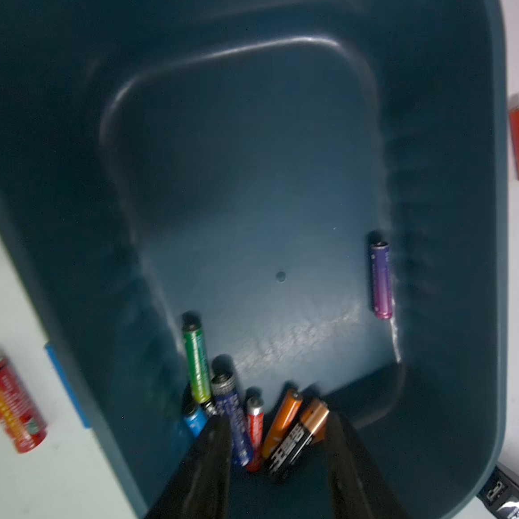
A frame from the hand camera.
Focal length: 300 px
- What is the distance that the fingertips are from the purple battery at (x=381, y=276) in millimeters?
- about 106 mm
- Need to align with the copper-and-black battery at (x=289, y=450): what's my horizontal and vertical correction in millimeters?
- right 5 mm / down 87 mm
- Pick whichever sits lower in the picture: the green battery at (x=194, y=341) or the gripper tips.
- the gripper tips
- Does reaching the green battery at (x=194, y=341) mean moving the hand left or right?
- left
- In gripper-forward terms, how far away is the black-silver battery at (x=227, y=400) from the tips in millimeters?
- about 53 mm
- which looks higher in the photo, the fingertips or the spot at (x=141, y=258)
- the spot at (x=141, y=258)
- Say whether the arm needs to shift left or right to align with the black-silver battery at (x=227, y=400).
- left
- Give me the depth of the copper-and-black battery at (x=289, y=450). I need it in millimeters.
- about 177 mm
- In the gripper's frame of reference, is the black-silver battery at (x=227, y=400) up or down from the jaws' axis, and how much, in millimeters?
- down 53 mm
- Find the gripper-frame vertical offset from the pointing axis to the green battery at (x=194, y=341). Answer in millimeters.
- down 21 mm
